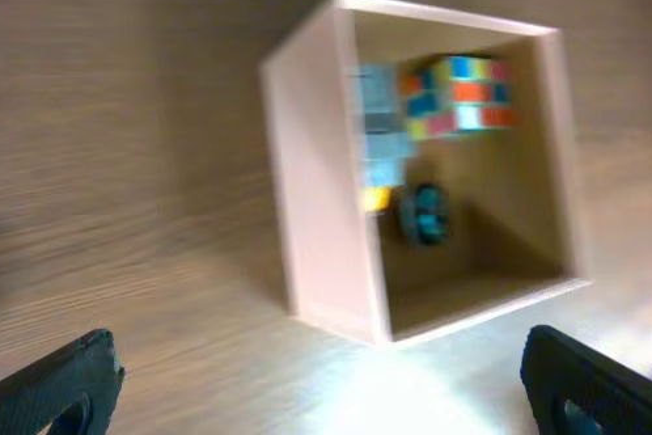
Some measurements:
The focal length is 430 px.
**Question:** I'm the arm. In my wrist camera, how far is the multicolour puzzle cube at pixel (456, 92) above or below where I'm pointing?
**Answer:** Up by 5 millimeters.

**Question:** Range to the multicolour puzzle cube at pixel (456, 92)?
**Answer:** Approximately 320 millimeters.

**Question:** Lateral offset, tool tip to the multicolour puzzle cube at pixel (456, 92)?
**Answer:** Right by 99 millimeters.

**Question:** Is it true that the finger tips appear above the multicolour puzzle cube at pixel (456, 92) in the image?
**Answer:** No.

